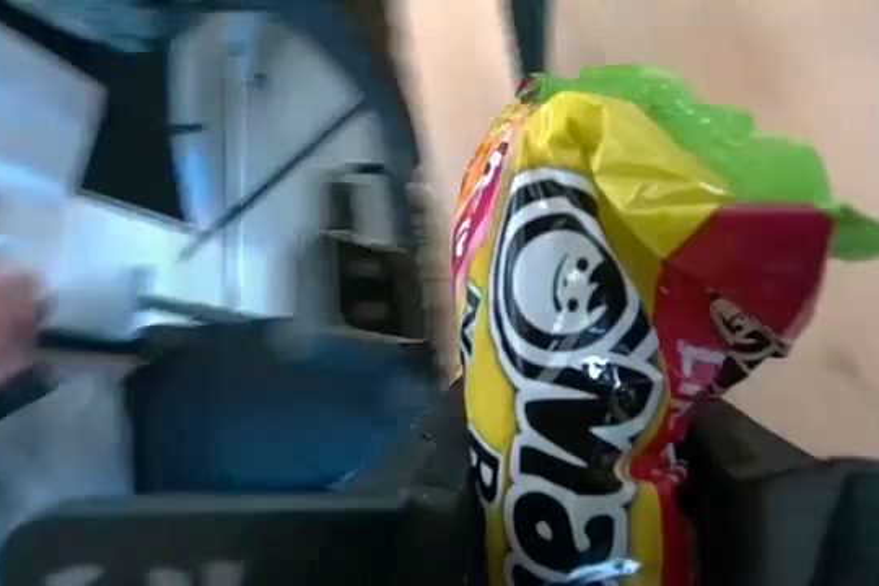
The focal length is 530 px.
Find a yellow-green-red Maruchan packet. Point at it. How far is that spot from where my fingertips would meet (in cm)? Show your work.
Where the fingertips would meet: at (550, 379), depth ≈ 10.9 cm
Yellow-green-red Maruchan packet: at (651, 222), depth ≈ 5.6 cm
Forward = object depth - fingertip depth = 5.6 - 10.9 = -5.3 cm
Right of the fingertips ≈ 0.6 cm
Down from the fingertips ≈ -2.6 cm
Total distance = √(forward² + right² + down²) = √((-5.3)² + 0.6² + (-2.6)²) = 5.9 cm
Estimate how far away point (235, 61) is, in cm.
242.7
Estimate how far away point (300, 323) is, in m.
0.183
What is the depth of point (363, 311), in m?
0.200
